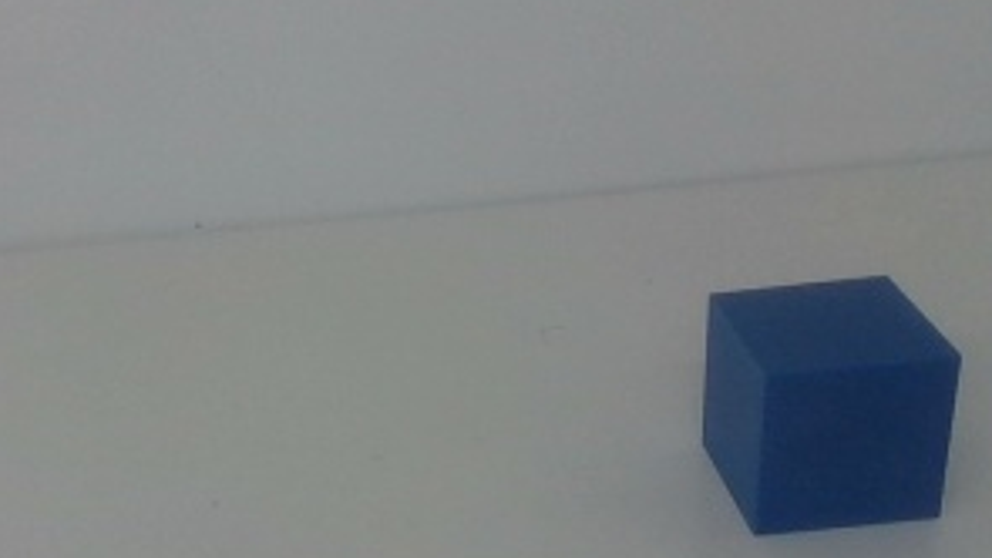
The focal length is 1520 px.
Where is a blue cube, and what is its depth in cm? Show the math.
Location: (828, 361)
Endpoints: (705, 415), (956, 393)
Size in pixels = sqrt((956 - 705)^2 + (415 - 393)^2) = 252 px
Real size ≈ 6.7 cm
Distance from the camera = focal length * real size / size in pixels = 1520 * 6.7 / 252 = 40.4 cm
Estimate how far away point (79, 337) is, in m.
0.555
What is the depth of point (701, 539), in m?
0.407
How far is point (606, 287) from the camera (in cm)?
54.7
